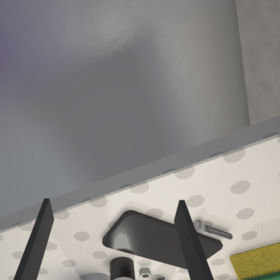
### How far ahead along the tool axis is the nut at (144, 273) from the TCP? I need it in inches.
3 inches.

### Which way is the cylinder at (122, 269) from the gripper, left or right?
Right.

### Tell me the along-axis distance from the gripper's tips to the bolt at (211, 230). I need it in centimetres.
8 centimetres.

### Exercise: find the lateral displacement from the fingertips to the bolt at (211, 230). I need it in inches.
Right: 5 inches.

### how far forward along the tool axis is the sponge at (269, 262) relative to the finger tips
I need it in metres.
0.07 metres.

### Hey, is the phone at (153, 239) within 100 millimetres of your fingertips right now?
Nope.

